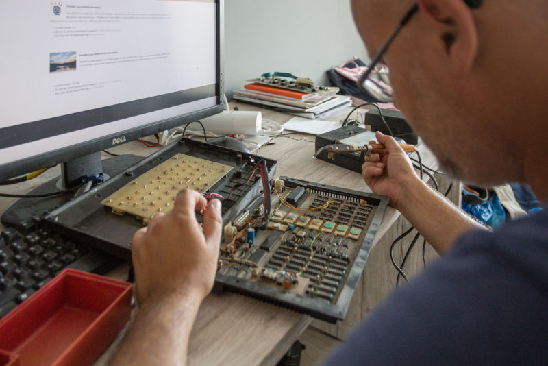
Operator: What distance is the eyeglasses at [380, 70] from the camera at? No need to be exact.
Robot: 71 centimetres, roughly.
